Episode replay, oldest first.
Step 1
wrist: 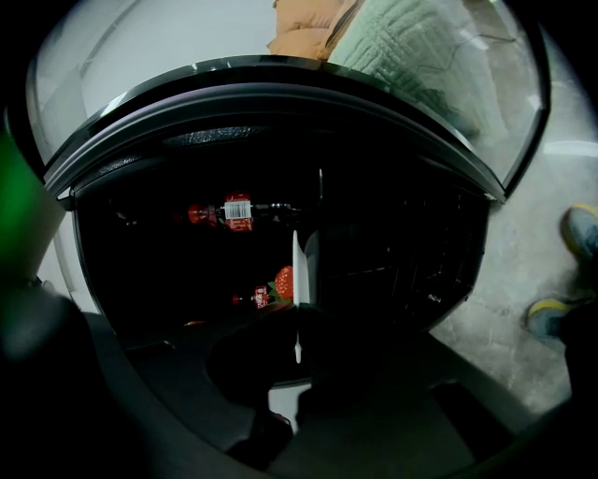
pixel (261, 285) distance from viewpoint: 0.337 m
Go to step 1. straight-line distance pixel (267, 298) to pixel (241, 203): 0.241 m
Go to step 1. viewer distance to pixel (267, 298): 0.311 m
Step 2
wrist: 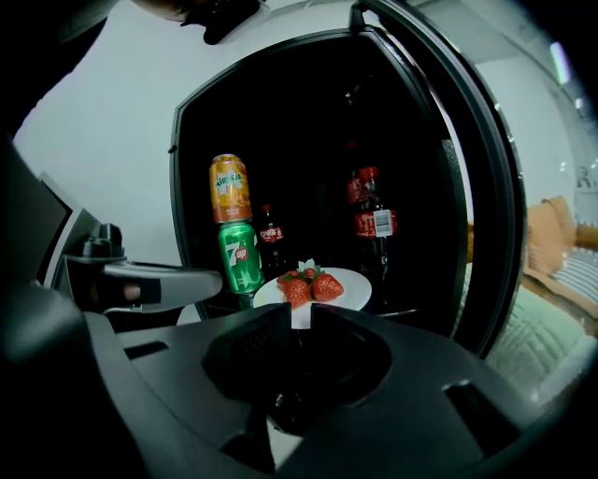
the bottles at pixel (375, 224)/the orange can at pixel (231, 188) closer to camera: the bottles
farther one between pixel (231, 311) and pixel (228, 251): pixel (228, 251)
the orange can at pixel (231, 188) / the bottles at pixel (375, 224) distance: 0.203 m
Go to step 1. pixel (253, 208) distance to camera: 0.162 m
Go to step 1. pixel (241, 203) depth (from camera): 0.155 m
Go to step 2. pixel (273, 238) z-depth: 0.322 m
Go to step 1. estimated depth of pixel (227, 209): 0.153 m
